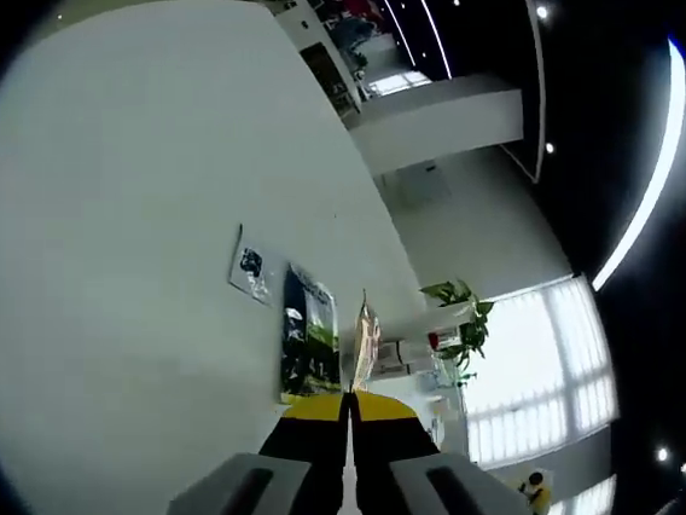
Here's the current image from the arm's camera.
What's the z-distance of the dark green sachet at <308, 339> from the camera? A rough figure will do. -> around 26 cm
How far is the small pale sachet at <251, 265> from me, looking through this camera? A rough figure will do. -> around 22 cm
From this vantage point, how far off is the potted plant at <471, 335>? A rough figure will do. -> around 94 cm
